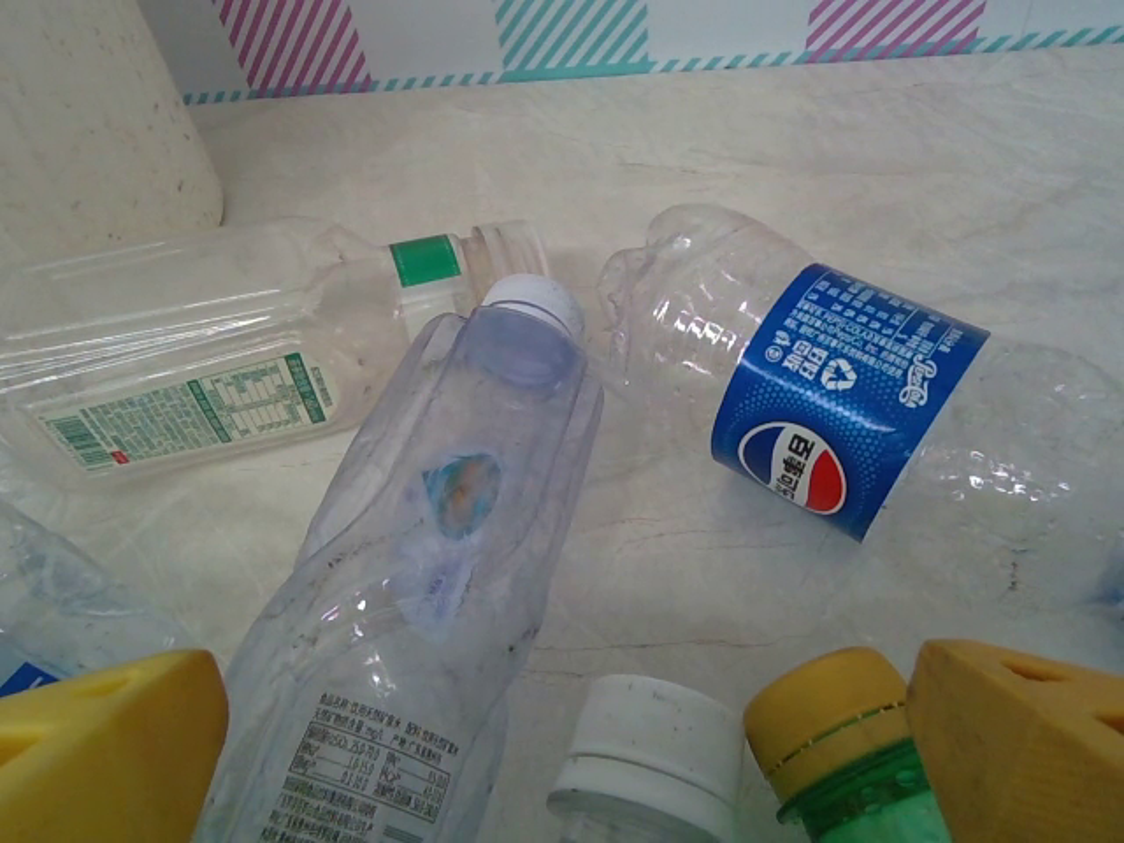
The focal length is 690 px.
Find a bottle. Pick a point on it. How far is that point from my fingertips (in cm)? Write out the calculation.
Where the fingertips would meet: pixel (564, 684), depth ~ 9.3 cm
Bottle: pixel (376, 666), depth ~ 12.4 cm
Ahead = object depth - fingertip depth = 12.4 - 9.3 = 3.1 cm
Right of the fingertips ~ -3.4 cm
Down from the fingertips ~ 0.9 cm
Distance = sqrt(ahead**2 + right**2 + down**2) = sqrt(3.1**2 + (-3.4)**2 + 0.9**2) = 4.7 cm
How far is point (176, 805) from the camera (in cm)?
8.3
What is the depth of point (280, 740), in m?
0.117
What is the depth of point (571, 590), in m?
0.180
